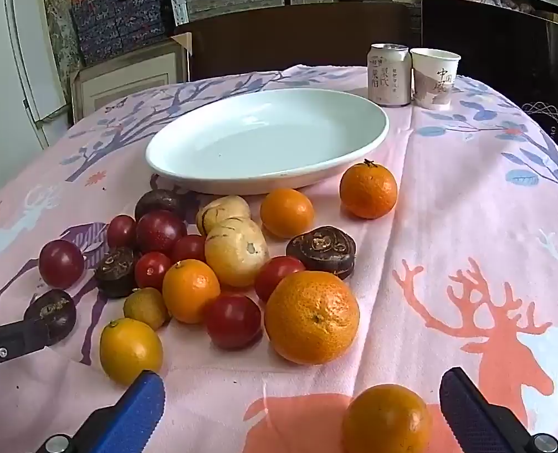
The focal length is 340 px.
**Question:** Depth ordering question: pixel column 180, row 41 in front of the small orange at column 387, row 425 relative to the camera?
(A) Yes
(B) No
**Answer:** B

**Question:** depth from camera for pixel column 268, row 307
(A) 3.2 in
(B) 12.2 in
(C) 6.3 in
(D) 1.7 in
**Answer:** C

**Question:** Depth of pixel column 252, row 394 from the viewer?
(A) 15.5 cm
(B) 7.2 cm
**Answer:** A

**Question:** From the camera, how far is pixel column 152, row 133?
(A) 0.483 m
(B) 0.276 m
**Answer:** A

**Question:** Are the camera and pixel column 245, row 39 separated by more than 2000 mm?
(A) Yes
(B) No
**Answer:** B

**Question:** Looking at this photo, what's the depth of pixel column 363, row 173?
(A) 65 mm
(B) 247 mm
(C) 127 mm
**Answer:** B

